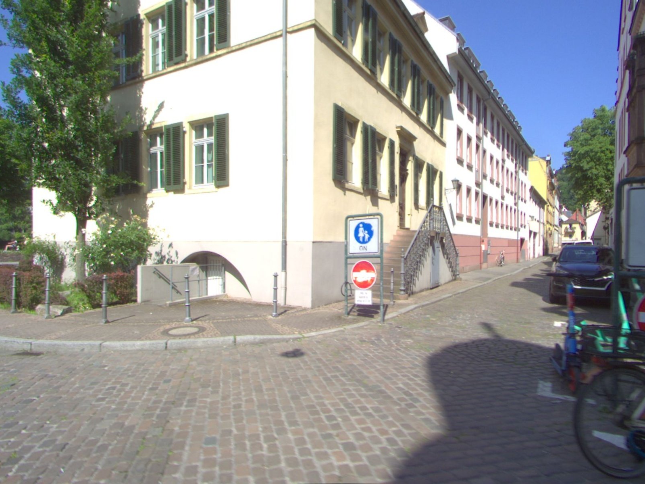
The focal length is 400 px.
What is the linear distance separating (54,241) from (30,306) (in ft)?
23.3

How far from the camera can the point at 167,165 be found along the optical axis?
1192 cm

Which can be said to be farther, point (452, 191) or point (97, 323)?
point (452, 191)

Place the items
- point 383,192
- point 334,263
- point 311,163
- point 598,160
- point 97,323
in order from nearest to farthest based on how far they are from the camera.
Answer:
point 97,323 < point 311,163 < point 334,263 < point 383,192 < point 598,160

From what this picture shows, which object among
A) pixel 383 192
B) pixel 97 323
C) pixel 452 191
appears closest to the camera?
pixel 97 323

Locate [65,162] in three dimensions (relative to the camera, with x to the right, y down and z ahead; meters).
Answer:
(-6.72, -1.99, 10.75)

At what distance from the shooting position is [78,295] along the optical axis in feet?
33.9

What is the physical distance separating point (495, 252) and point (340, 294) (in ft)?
73.3

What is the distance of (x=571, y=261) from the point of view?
11.1 metres

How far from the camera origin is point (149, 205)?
1246 cm

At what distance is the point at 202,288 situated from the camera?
11937mm

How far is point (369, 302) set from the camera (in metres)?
8.31

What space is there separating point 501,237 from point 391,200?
20.9 meters

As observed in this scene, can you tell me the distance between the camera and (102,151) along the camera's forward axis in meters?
11.0

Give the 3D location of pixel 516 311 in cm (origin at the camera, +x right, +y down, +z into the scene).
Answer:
(474, 164, 940)

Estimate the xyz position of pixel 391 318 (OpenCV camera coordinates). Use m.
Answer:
(1.54, 1.63, 8.66)

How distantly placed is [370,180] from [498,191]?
21.6 m

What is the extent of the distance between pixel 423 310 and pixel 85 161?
966 cm

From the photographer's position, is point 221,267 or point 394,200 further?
point 394,200

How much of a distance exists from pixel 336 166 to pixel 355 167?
4.84ft

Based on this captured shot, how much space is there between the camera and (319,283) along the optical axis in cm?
954

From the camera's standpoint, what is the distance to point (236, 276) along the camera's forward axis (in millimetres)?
11117

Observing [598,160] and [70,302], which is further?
[598,160]
